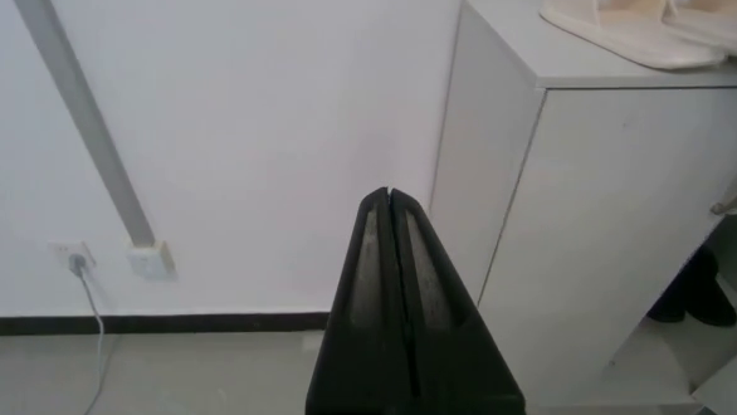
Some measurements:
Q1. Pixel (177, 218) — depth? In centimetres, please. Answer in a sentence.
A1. The estimated depth of pixel (177, 218) from the camera is 80.7 centimetres.

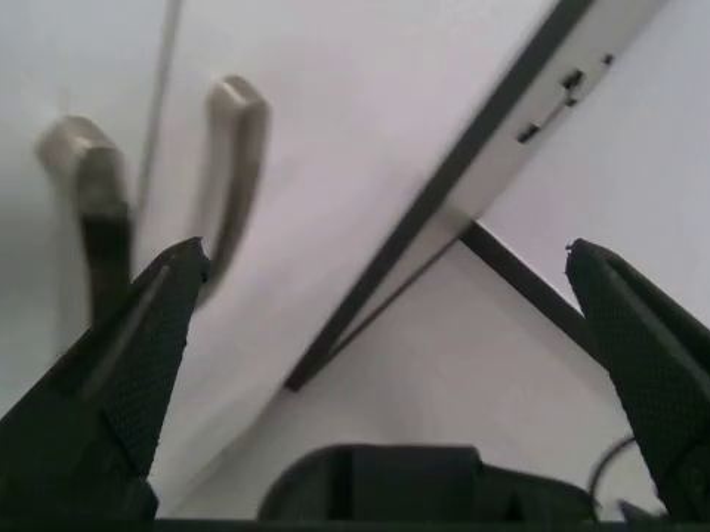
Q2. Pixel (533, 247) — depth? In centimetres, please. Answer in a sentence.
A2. The estimated depth of pixel (533, 247) from the camera is 112.5 centimetres.

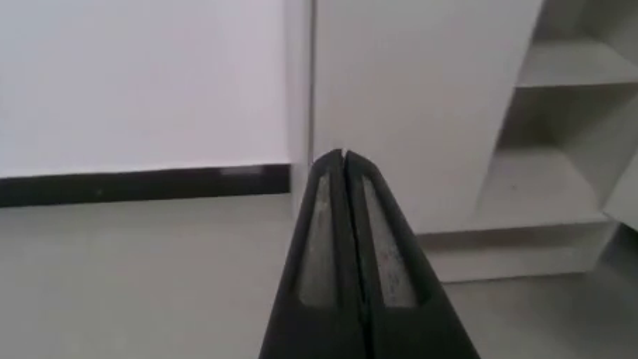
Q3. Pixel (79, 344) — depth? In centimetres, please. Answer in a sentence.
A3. The estimated depth of pixel (79, 344) from the camera is 71.6 centimetres.

